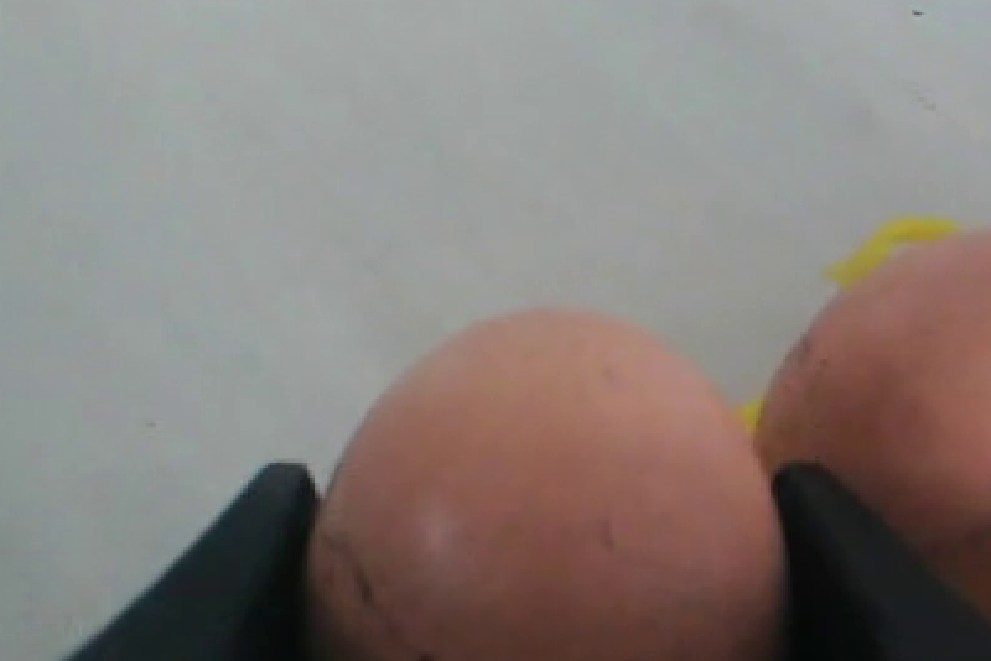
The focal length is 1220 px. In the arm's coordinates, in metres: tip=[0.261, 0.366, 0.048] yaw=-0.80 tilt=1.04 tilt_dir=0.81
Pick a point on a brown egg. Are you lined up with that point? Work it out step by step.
Brown egg: pixel (546, 615)
Going straight down, the gripper lands at: (548, 552)
Error right in the image ≈ 0.002 m
Error up in the image ≈ -0.017 m
Image right, in the arm's axes = (cos(yaw), sin(yaw)) = (cos(-0.80), sin(-0.80)) = (0.697, -0.717)
Image up, in the arm's axes = (-sin(yaw), cos(yaw)) = (0.717, 0.697)
Move = error right × image right + error up × image up = 0.002 × (0.697, -0.717) + (-0.017) × (0.717, 0.697) = (-0.011, -0.013) m
New position = tip + move = (0.261, 0.366) + (-0.011, -0.013) = (0.250, 0.353) m
Length of the move = √((-0.011)² + (-0.013)²) = 0.017 m
Lined up (within 0.02 m)? 0.017 < 0.02, so yes
